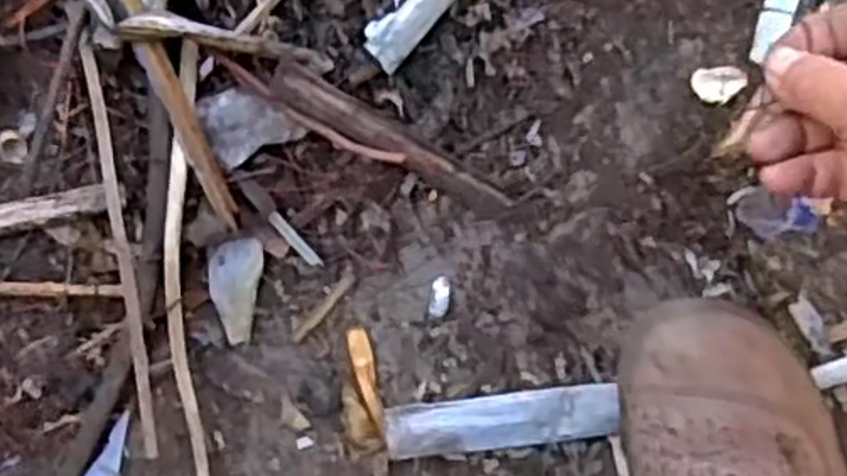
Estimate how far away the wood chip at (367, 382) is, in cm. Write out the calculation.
Edge pixels: (357, 326), (381, 438)
True size ~ 5.4 cm
Size in the image = sqrt((381 - 357)**2 + (438 - 326)**2) = 115 px
Focal length ~ 1030 px
Depth = focal length * true size / size in the image = 1030 * 5.4 / 115 = 48.4 cm
